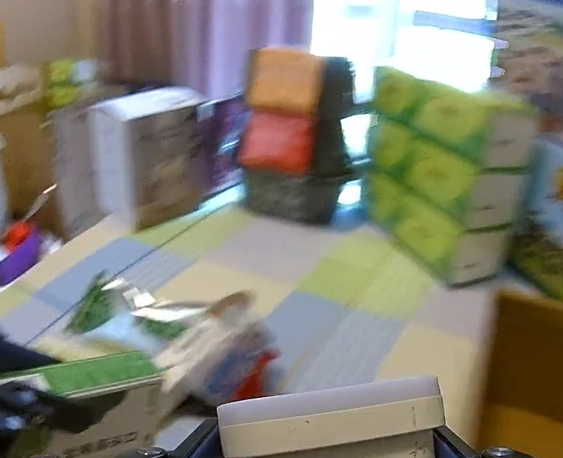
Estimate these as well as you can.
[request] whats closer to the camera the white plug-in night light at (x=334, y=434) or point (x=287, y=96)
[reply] The white plug-in night light at (x=334, y=434).
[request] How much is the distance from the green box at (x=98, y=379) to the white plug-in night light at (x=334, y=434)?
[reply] 18.0 cm.
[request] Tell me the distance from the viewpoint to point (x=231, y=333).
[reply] 41.6 cm.
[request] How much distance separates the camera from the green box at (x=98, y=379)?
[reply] 24.0 cm.
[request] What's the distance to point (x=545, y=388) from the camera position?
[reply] 38.8 cm.
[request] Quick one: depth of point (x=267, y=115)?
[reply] 69.8 cm.
